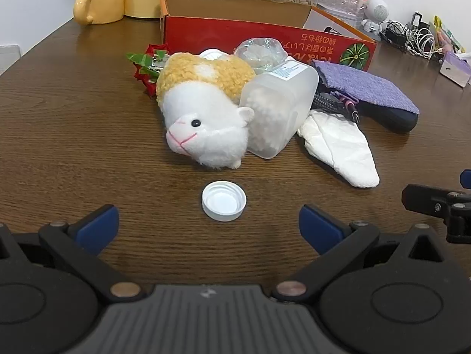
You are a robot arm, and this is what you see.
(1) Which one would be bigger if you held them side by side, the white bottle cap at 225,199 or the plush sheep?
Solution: the plush sheep
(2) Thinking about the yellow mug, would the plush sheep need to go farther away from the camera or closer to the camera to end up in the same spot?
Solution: farther
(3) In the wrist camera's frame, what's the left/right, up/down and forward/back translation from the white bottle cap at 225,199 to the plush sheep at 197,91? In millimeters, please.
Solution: left 20 millimeters, up 77 millimeters, forward 27 millimeters
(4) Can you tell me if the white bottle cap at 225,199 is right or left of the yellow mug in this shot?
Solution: right
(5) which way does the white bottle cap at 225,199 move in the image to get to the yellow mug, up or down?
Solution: up
